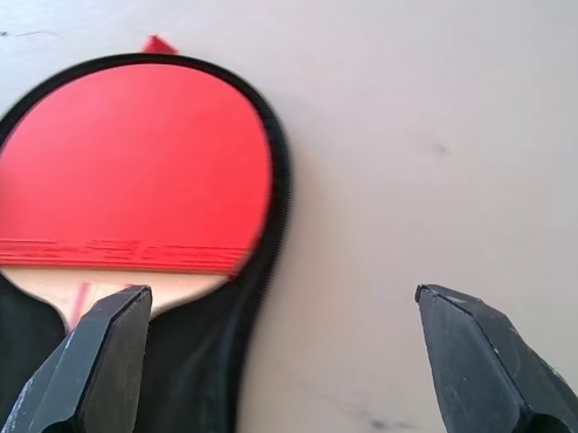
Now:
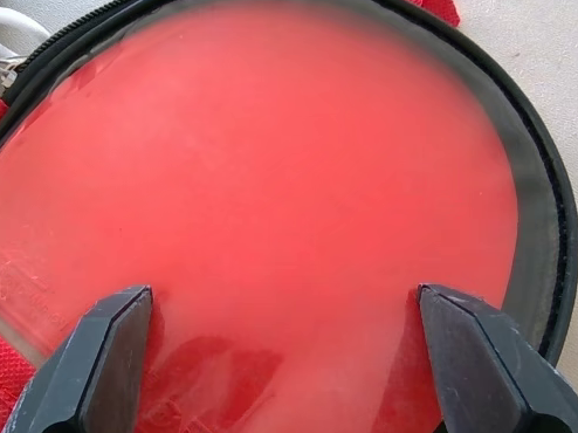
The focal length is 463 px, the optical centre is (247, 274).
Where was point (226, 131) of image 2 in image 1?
[13, 272]
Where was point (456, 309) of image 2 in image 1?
on the gripper
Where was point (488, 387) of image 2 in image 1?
on the gripper
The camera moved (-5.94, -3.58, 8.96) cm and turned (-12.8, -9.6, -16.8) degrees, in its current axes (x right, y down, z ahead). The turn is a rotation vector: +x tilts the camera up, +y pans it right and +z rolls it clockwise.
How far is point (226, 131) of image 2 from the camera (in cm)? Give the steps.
In image 1: (13, 272)
Lens distortion: small
With the camera's turn undone = (13, 272) rotated by (12.8, 9.6, 16.8) degrees = (120, 116)
Parallax in x = 120 − 226 = -106 px
Pixels from centre = 120 − 247 = -127 px
Depth = (focal length × move right − pixels from centre × move ahead) / parallax = (463 × (-5.94) − (-127) × 8.96) / (-106) = (-2750.22 − (-1137.92)) / (-106) = -1612.3 / (-106) = 15.2 cm
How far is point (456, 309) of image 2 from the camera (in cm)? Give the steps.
In image 1: it moves with the camera, so can't triangulate
Estimated depth ≈ 10.4 cm
